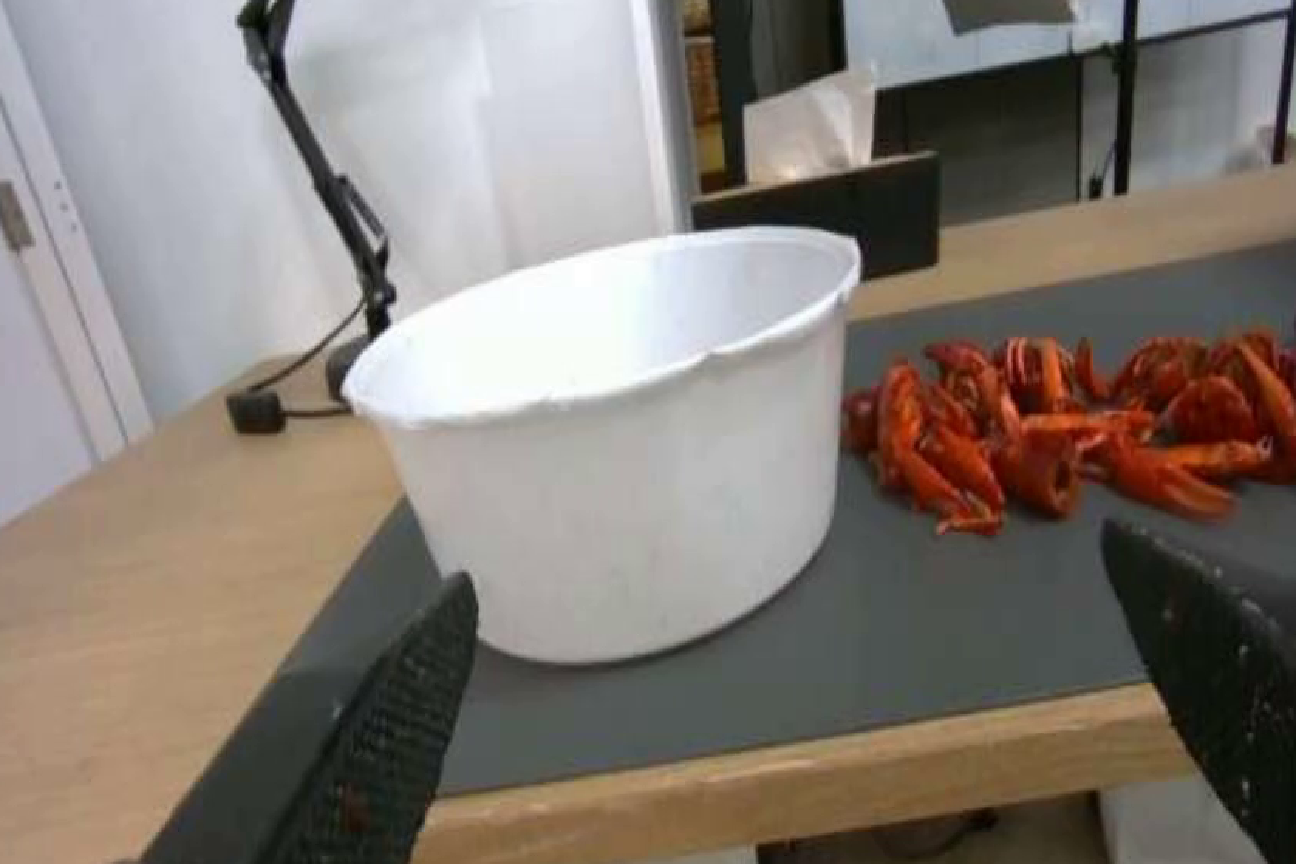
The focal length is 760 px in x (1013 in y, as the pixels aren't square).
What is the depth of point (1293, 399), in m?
0.342
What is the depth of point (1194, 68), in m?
2.408
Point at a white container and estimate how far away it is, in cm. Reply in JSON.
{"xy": [607, 422], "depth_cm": 25.6}
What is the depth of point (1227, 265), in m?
0.606
